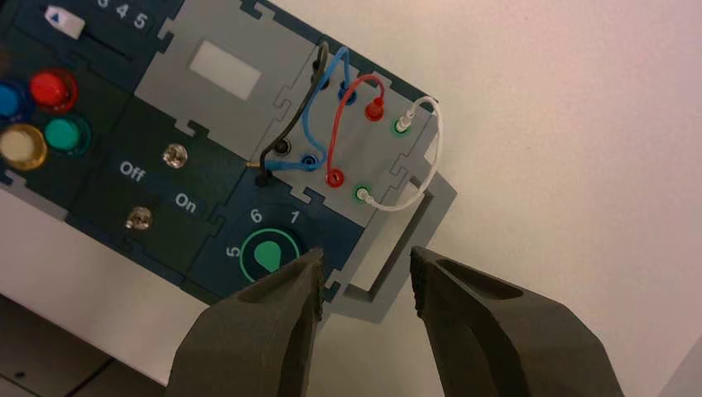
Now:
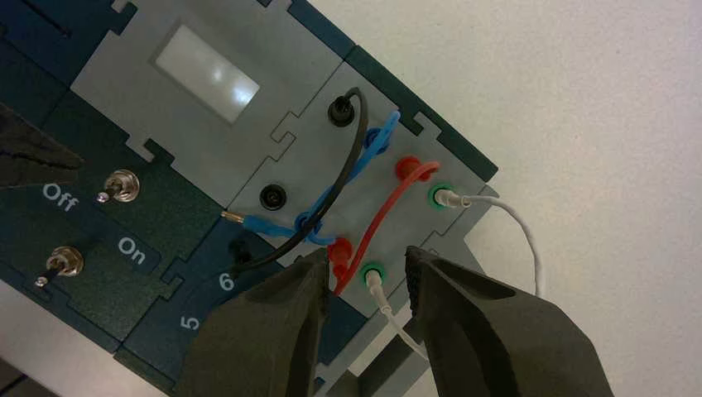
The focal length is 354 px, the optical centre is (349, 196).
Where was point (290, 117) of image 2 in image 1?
[285, 89]
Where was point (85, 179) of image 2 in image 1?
[149, 155]
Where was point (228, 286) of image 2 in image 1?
[258, 219]
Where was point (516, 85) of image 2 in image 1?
[454, 55]
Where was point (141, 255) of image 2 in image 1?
[192, 205]
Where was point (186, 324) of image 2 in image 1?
[231, 253]
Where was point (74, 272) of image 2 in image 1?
[146, 226]
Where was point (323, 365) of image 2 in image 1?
[337, 270]
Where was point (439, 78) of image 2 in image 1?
[395, 59]
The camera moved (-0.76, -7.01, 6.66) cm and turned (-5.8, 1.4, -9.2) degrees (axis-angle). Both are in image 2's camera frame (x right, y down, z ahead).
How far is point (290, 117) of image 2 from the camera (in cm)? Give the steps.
In image 1: (285, 89)
Lens distortion: small
With the camera's turn undone = (285, 89) rotated by (5.8, -1.4, 9.2) degrees = (295, 38)
Parallax in y = 38 - 117 = -79 px
Pixels from centre = 38 - 196 = -158 px
Depth = (focal length * move down - pixels from centre * move ahead) / parallax = (354 * (-7.01) - (-158) * 6.66) / (-79) = (-2481.54 - (-1052.28)) / (-79) = -1429.26 / (-79) = 18.1 cm
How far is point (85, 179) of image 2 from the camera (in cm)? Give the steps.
In image 1: (149, 155)
Lens distortion: small
With the camera's turn undone = (149, 155) rotated by (5.8, -1.4, 9.2) degrees = (145, 84)
Parallax in y = 84 - 179 = -95 px
Pixels from centre = 84 - 196 = -112 px
Depth = (focal length * move down - pixels from centre * move ahead) / parallax = (354 * (-7.01) - (-112) * 6.66) / (-95) = (-2481.54 - (-745.92)) / (-95) = -1735.62 / (-95) = 18.3 cm
